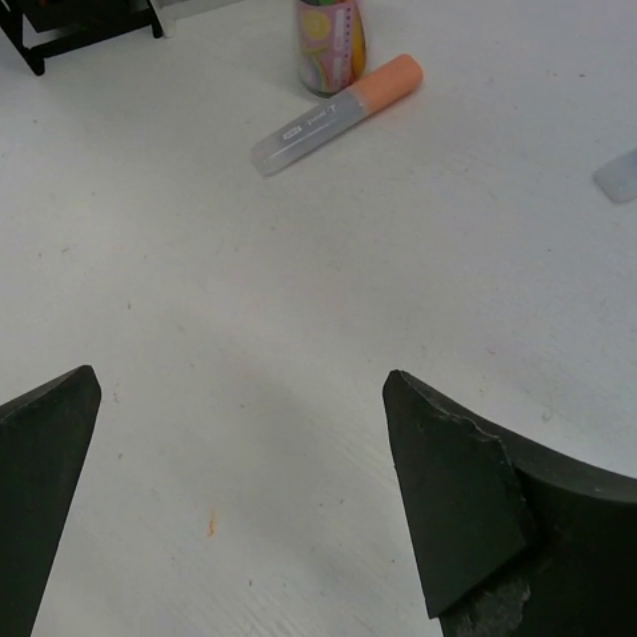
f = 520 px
Width across the orange marker seen at (399, 76), please. Answer: approx. 0.9 in
Before I go further, how long is the orange marker seen at (399, 76)? Answer: approx. 4.7 in
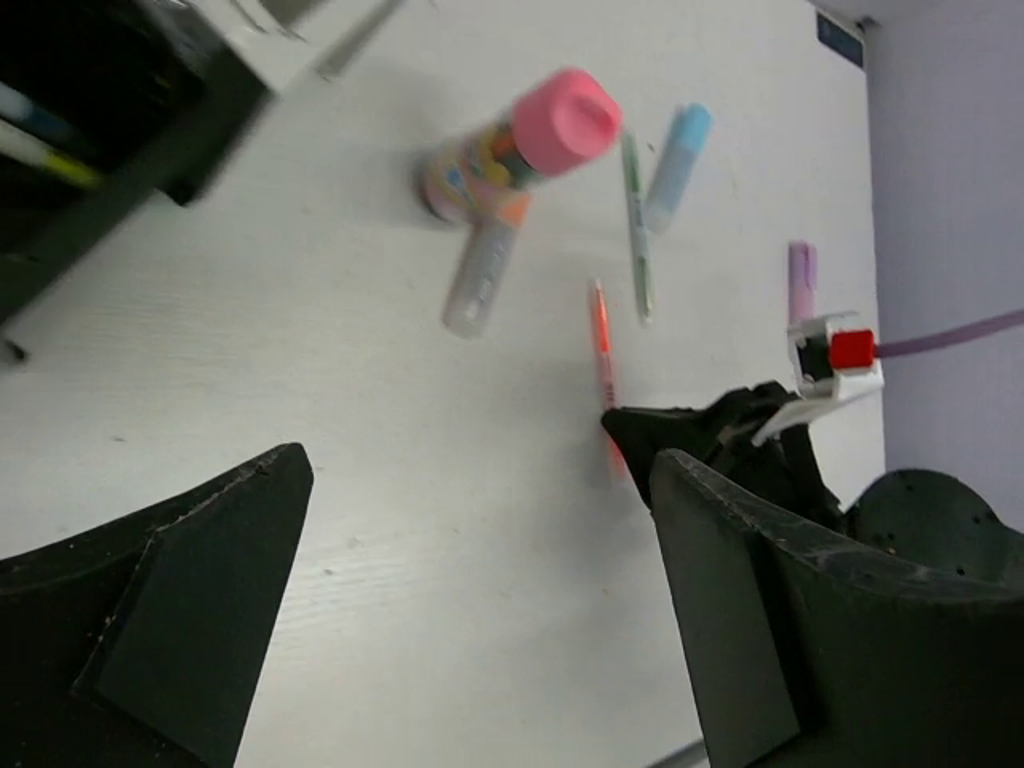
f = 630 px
Width across the pink-capped cylinder seen at (567, 120), please. Answer: approx. 1.4 in
